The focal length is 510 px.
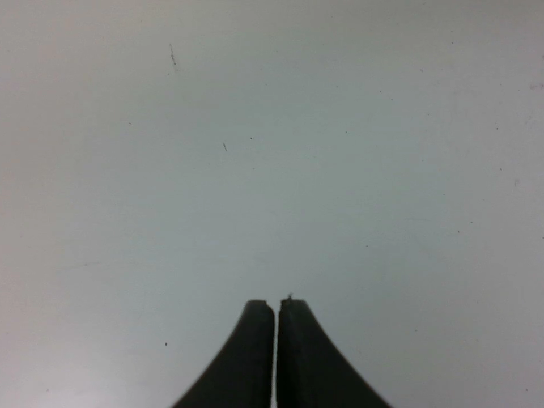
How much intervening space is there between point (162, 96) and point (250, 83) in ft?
0.193

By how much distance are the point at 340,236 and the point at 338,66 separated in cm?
12.4

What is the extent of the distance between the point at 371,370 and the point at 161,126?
19.6 cm

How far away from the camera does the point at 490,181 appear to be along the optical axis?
353 mm

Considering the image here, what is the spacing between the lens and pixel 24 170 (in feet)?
0.984

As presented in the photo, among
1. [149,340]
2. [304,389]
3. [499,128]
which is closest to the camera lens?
[304,389]

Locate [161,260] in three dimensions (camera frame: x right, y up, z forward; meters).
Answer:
(-0.064, -0.033, 0.297)

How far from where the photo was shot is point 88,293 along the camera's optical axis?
284 millimetres

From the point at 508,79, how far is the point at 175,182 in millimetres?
256

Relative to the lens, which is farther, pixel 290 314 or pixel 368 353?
pixel 368 353

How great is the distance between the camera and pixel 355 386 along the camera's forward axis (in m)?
0.079

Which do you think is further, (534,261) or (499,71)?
(499,71)

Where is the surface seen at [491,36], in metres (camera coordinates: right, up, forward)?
(0.165, 0.127, 0.392)

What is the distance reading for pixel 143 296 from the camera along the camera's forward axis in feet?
0.947

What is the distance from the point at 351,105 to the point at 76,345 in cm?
22.9

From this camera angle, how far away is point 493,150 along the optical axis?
361mm

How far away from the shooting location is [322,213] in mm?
324

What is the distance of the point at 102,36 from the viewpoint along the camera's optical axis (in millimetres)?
337

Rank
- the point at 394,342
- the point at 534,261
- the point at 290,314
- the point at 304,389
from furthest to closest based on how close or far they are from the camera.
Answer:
1. the point at 534,261
2. the point at 394,342
3. the point at 290,314
4. the point at 304,389

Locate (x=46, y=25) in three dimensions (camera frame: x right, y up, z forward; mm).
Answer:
(-146, 116, 333)

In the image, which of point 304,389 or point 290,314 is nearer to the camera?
point 304,389

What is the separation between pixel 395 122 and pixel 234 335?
286 mm

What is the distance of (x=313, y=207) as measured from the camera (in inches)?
12.76
